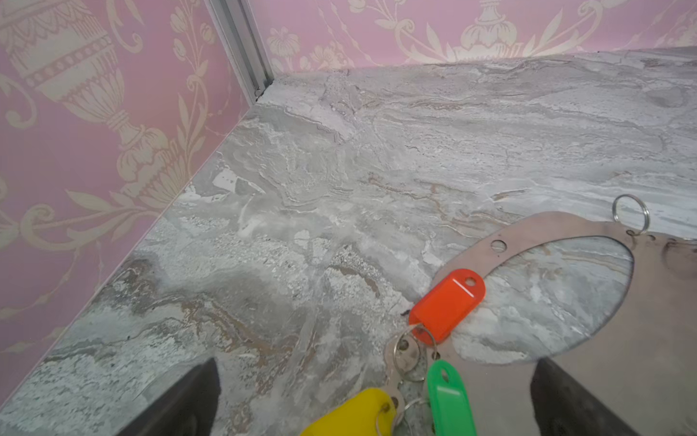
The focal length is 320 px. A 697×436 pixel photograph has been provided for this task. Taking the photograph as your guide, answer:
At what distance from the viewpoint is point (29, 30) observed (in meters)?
0.252

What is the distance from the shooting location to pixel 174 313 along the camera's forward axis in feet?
0.710

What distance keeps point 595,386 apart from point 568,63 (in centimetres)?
30.7

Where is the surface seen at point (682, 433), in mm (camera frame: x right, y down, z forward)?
(132, 79, 123)

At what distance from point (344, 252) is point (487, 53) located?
1.068 ft

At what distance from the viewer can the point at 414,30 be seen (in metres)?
0.391

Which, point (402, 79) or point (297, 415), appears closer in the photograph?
point (297, 415)

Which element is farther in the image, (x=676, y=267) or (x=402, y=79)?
(x=402, y=79)

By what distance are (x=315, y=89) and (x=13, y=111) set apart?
25.5 cm

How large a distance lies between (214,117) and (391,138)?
259 mm

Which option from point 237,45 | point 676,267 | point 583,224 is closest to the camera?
point 676,267

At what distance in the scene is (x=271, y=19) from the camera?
43.5 cm

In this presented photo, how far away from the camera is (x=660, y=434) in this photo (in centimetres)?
12.5

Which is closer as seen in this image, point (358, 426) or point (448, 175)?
point (358, 426)

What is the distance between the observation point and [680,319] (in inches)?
5.77

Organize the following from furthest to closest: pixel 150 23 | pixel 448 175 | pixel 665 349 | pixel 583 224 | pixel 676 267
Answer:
pixel 150 23 > pixel 448 175 > pixel 583 224 > pixel 676 267 > pixel 665 349

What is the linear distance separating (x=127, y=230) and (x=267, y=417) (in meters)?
0.255

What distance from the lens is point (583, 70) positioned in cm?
30.0

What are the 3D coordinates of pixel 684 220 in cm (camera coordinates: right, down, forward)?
(20.1, 0.1, 17.7)

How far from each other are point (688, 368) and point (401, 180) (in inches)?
7.12

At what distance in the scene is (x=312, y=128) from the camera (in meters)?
0.330

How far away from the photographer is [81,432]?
181 mm

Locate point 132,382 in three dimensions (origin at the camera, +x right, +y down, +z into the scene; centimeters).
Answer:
(-11.5, 8.2, 19.2)
